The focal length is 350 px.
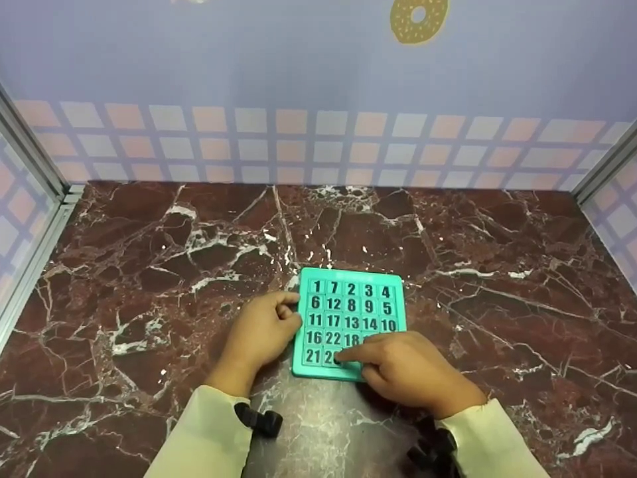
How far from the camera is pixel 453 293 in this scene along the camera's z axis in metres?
0.650

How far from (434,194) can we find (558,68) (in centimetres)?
31.1

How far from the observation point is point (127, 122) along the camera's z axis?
2.157ft

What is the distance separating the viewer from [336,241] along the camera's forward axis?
0.700m

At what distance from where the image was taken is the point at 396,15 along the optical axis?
1.802 feet

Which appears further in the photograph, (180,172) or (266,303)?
(180,172)

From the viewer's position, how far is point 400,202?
784 millimetres

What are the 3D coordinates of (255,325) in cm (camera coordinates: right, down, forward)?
(-9.0, 12.3, 49.4)

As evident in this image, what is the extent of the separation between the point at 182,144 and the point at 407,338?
563mm

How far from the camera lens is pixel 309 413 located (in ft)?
1.649

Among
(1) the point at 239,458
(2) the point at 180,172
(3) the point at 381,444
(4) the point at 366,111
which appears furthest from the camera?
(2) the point at 180,172

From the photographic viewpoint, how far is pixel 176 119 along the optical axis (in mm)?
660

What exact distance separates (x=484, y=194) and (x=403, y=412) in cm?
54.4

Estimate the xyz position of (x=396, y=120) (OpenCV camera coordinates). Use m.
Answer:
(0.153, -0.231, 0.690)

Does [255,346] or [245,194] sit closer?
[255,346]

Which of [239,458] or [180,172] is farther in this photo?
[180,172]

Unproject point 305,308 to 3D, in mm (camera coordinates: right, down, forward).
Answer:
(-22, 119, 594)

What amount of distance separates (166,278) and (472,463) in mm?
537

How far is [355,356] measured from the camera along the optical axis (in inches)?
19.87

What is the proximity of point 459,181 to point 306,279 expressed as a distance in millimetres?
449

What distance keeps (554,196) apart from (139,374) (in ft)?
3.058

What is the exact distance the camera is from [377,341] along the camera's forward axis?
48.9 cm

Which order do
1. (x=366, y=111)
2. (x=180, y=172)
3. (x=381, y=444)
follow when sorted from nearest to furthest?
(x=381, y=444) → (x=366, y=111) → (x=180, y=172)
